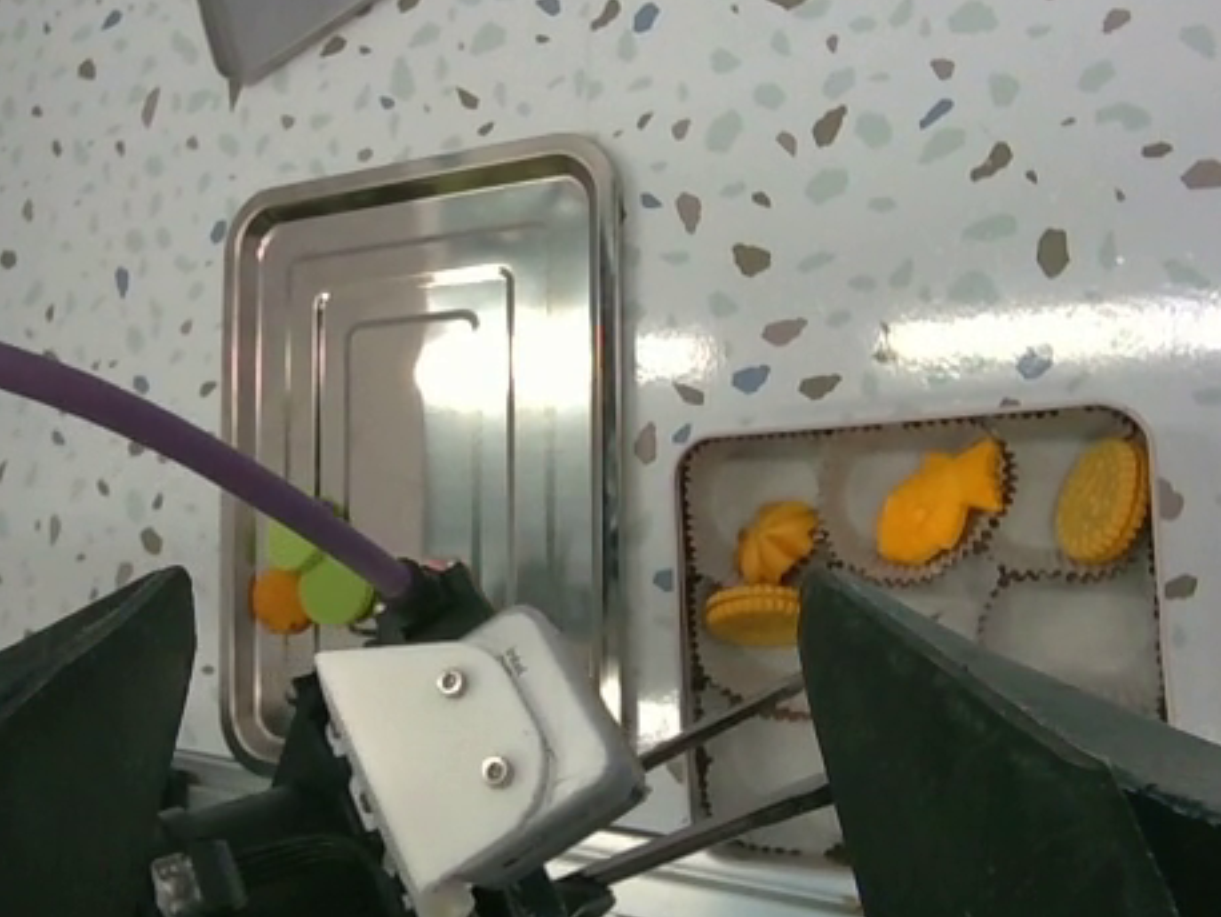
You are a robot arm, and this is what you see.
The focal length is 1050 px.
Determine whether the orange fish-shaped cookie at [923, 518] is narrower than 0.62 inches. no
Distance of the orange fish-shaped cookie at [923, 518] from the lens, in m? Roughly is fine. Somewhere near 0.42 meters.
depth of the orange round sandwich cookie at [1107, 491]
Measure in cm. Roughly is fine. It's roughly 39 centimeters from the lens.
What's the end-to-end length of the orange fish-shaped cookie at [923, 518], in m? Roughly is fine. around 0.06 meters
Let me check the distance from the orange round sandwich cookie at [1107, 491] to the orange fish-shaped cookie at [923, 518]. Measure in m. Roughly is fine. ~0.07 meters
